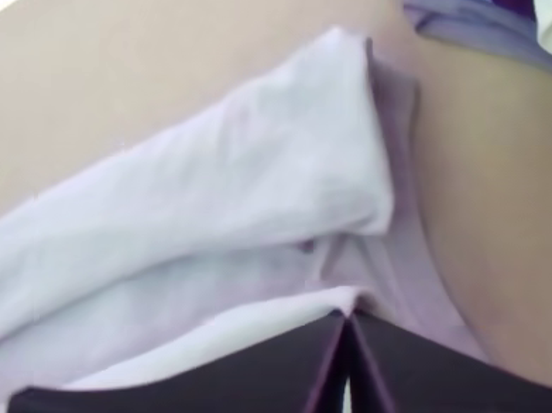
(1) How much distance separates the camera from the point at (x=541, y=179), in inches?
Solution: 8.6 in
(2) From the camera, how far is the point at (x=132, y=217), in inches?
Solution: 11.0 in
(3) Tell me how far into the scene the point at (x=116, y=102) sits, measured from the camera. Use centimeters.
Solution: 32.8 cm
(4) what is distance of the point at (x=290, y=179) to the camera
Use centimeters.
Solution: 22.4 cm
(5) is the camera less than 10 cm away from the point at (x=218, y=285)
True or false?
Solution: false
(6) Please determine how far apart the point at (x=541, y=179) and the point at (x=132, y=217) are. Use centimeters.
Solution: 22.8 cm
